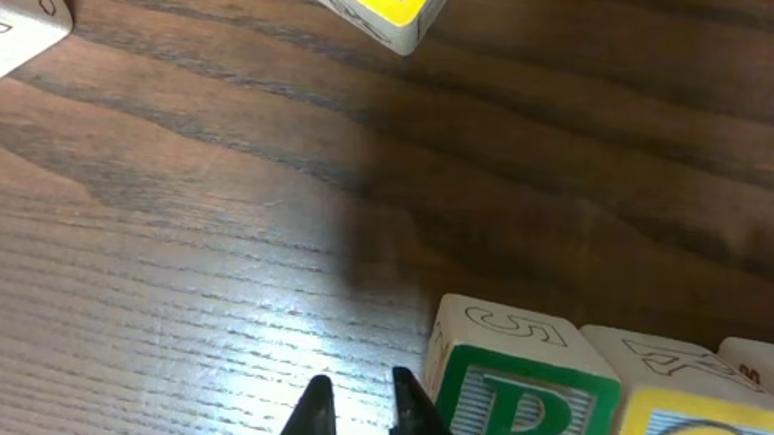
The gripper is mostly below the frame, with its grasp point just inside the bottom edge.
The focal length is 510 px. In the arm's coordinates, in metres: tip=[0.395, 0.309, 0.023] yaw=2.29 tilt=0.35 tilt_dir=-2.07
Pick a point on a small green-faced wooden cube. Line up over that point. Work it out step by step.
Small green-faced wooden cube: at (520, 382)
Spot straight below the gripper: (361, 361)
Gap right in the picture: about 0.031 m
Gap up in the picture: about 0.009 m (as if seen from straight overhead; perspective puts the point's pixel below the landing spot)
Picture right, in the arm's axes = (cos(yaw), sin(yaw)) = (cos(2.29), sin(2.29)) = (-0.659, 0.752)
Picture up, in the arm's axes = (-sin(yaw), cos(yaw)) = (-0.752, -0.659)
Move = gap right * picture right + gap up * picture up = 0.031 * (-0.659, 0.752) + 0.009 * (-0.752, -0.659) = (-0.027, 0.017) m
Target = tip + move = (0.395, 0.309) + (-0.027, 0.017) = (0.368, 0.326) m
Length of the move = sqrt((-0.027)^2 + 0.017^2) = 0.032 m
Lined up to begin with (within 0.02 m)? 0.032 >= 0.02, so no
